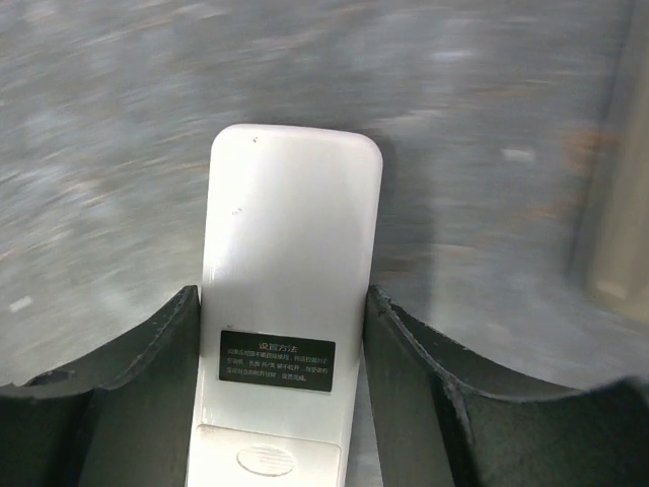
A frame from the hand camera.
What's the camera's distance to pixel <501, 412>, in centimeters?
Roughly 5.4 centimeters
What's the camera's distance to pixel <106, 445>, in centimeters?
Roughly 6.4 centimeters
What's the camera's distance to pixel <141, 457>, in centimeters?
Roughly 7.9 centimeters
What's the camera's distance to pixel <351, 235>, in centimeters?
Roughly 13.3 centimeters
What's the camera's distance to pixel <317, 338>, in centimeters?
Roughly 13.6 centimeters
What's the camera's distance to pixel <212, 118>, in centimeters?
Roughly 15.2 centimeters
